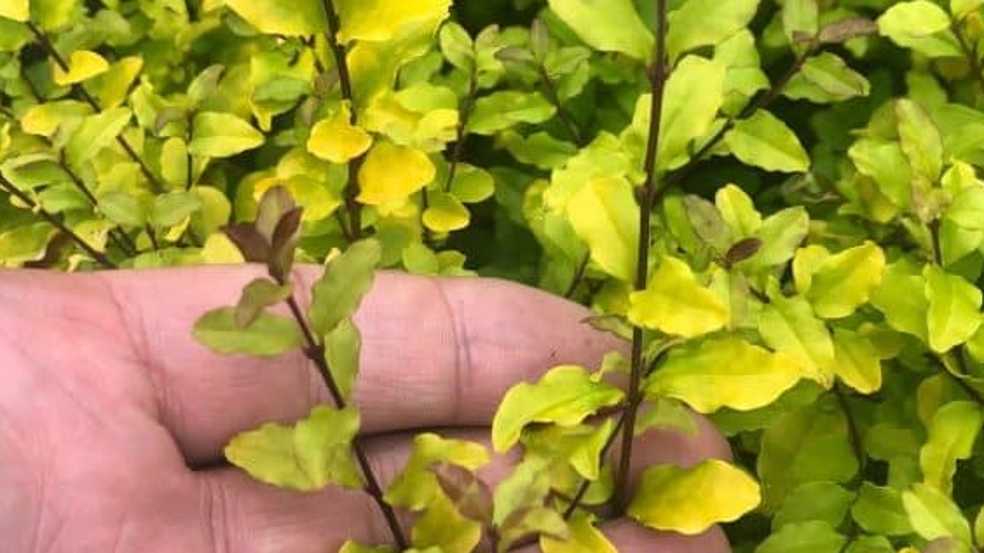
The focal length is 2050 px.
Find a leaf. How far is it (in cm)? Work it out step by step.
Position in the image: (723, 375)
Endpoints: (646, 379), (803, 374)
Span in the image = √((803 - 646)² + (379 - 374)²) = 157 px
Physical span ≈ 1.8 cm
Depth = focal length × physical span / span in the image = 2050 × 1.8 / 157 = 23.5 cm
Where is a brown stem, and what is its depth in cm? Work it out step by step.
Position in the image: (341, 402)
Endpoints: (290, 293), (402, 546)
Span in the image = √((402 - 290)² + (546 - 293)²) = 277 px
Physical span ≈ 3.0 cm
Depth = focal length × physical span / span in the image = 2050 × 3.0 / 277 = 22.2 cm
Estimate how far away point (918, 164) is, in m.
0.253
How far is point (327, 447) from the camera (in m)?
0.228
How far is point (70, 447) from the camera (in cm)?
26.0
